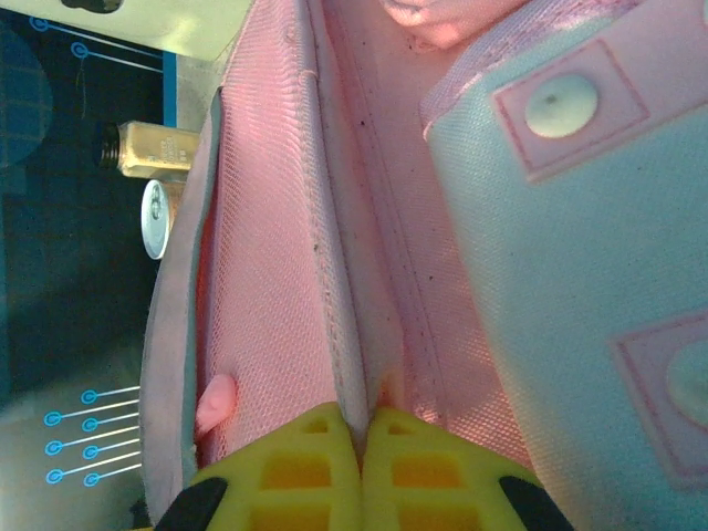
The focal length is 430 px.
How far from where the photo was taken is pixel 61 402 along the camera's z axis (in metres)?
0.53

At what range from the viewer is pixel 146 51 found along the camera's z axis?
574 millimetres

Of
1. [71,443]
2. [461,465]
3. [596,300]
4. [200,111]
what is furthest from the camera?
[71,443]

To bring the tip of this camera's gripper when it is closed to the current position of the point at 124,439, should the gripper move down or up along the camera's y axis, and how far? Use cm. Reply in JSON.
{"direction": "down", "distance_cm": 19.7}

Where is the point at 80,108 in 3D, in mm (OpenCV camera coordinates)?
(-337, -197, 525)

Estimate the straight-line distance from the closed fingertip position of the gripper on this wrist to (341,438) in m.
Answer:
0.02

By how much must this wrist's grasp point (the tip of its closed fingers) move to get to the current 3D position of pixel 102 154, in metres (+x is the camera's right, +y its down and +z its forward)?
(-0.224, -0.136, 0.283)

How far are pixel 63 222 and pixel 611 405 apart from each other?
23.58 inches

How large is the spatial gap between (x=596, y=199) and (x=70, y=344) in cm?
61.2

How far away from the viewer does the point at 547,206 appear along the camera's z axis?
99 mm

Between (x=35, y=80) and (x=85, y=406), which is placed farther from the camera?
(x=85, y=406)

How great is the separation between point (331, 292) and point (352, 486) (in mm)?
41

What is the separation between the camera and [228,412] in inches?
5.21

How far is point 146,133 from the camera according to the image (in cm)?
39.2

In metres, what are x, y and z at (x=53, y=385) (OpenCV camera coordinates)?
(-0.371, 0.142, 0.527)

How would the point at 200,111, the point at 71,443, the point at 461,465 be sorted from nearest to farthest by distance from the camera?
the point at 461,465, the point at 200,111, the point at 71,443

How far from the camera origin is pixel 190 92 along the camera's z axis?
49.5cm

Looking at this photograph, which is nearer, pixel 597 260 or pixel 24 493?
pixel 597 260

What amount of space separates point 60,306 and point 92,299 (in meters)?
0.04

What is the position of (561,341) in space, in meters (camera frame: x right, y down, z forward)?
(0.045, 0.016, 0.095)

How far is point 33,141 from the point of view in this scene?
496 millimetres

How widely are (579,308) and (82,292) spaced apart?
0.59 meters

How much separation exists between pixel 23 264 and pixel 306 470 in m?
0.57

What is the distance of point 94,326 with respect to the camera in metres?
0.55

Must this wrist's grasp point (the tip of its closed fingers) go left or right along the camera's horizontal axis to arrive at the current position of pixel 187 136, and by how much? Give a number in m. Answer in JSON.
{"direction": "left", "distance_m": 0.166}

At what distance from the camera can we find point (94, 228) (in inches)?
21.37

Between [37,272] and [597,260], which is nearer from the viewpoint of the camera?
[597,260]
